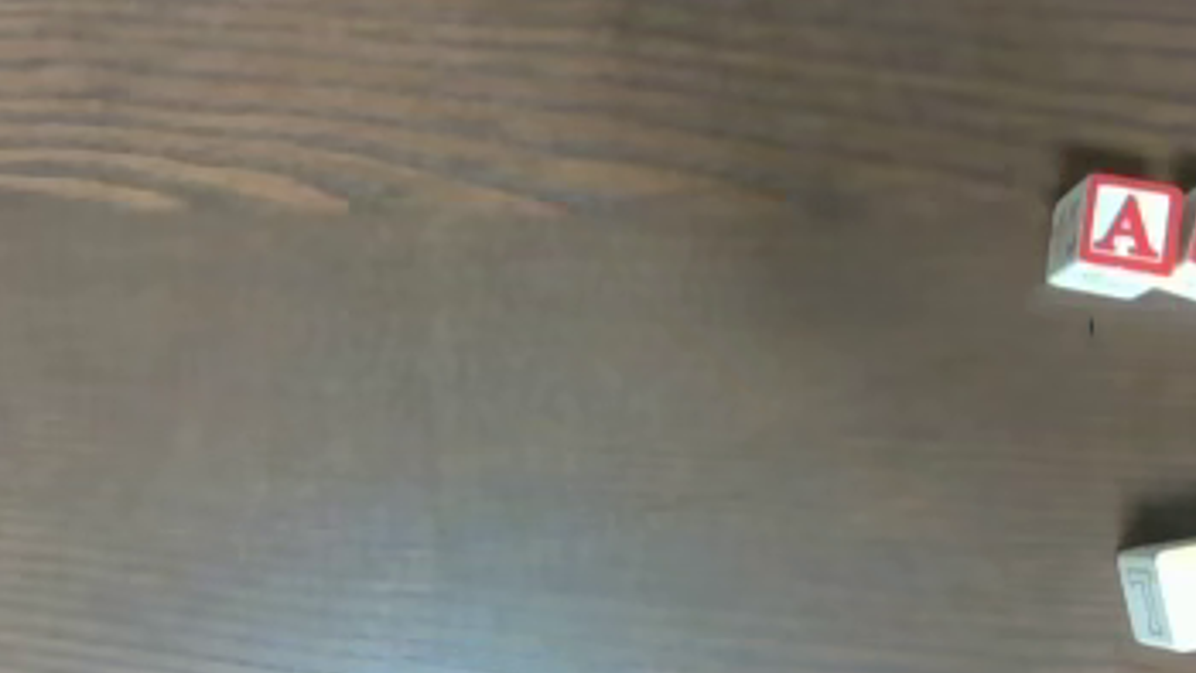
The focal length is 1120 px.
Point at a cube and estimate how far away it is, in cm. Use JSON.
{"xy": [1119, 220], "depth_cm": 34.5}
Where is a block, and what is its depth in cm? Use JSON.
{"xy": [1194, 582], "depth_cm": 32.8}
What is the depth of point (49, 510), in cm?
38.4
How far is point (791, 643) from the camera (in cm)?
36.2
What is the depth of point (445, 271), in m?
0.39
